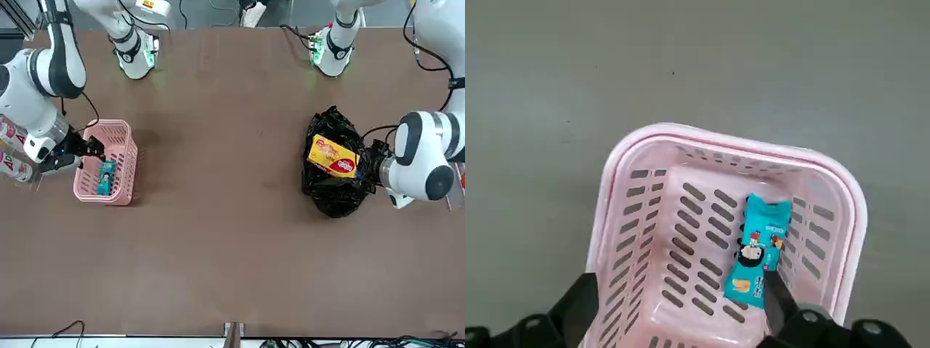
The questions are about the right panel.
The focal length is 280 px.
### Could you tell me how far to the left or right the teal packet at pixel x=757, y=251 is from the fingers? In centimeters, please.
My estimate is 7.6 cm right.

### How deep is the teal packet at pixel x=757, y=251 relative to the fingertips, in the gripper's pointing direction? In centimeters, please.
Roughly 16.4 cm ahead of the tips.

